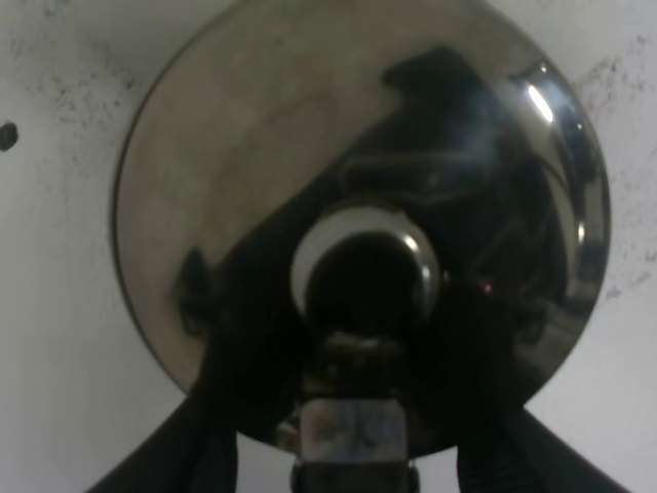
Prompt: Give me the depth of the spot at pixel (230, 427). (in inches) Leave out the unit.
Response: 4.2

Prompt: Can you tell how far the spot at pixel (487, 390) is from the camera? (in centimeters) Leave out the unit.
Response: 10.8

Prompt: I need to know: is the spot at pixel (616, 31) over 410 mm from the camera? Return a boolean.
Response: False

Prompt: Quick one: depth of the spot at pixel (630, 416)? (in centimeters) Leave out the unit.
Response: 21.1

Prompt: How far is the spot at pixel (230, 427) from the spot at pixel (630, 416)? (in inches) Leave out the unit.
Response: 6.2

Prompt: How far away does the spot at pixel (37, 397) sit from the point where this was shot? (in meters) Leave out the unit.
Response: 0.226

